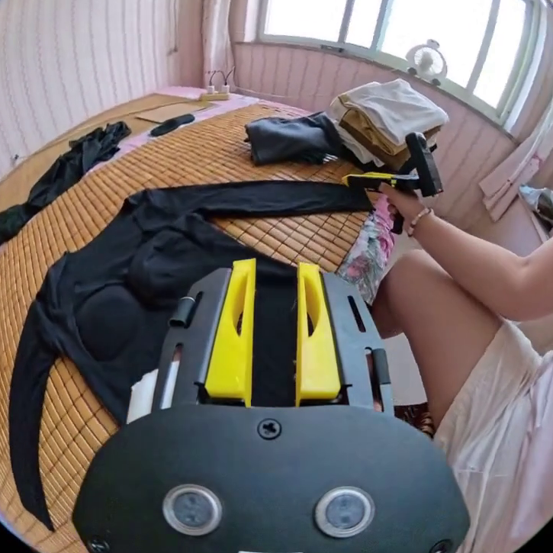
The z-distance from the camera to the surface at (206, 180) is 553 mm.
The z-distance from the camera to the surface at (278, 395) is 299 mm.
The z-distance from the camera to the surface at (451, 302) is 307 mm.
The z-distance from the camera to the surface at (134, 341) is 304 mm.
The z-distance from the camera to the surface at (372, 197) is 579 mm.
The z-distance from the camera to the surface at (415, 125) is 455 mm.
